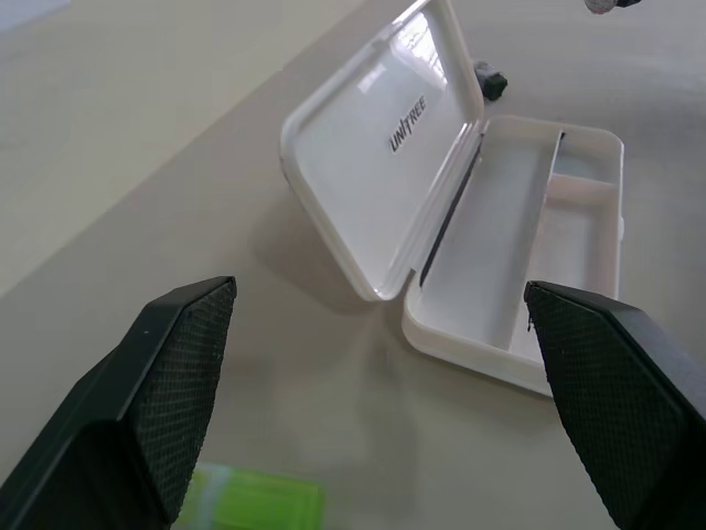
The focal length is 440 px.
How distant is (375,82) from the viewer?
0.629 feet

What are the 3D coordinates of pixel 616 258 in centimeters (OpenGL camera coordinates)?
(12.8, 0.5, -20.8)

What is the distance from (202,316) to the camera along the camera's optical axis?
82 millimetres

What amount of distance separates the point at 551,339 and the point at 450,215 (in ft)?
0.52

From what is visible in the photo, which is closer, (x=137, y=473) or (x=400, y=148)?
(x=137, y=473)

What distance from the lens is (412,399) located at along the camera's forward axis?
17.3 cm

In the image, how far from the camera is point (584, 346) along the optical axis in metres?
0.08

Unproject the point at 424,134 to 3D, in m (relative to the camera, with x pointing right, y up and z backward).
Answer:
(0.037, 0.069, -0.223)

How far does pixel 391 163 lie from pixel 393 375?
94 mm

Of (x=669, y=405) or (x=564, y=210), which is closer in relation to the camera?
(x=669, y=405)

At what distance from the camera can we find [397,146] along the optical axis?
204 mm

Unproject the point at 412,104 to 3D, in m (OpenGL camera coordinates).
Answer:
(0.030, 0.082, -0.216)

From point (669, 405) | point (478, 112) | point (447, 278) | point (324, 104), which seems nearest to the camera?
point (669, 405)

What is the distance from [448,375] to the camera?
0.18 metres

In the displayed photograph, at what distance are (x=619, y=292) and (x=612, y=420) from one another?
0.16m

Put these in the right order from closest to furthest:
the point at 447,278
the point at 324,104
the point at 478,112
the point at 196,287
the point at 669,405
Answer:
the point at 669,405
the point at 196,287
the point at 324,104
the point at 447,278
the point at 478,112

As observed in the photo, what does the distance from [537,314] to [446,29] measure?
0.21 m

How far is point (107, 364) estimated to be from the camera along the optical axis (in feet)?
0.21

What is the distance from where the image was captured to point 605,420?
71mm

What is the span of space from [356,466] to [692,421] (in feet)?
0.40

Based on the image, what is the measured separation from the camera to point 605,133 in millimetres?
266

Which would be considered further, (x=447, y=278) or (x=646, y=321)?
(x=447, y=278)

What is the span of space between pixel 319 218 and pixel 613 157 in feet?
0.71
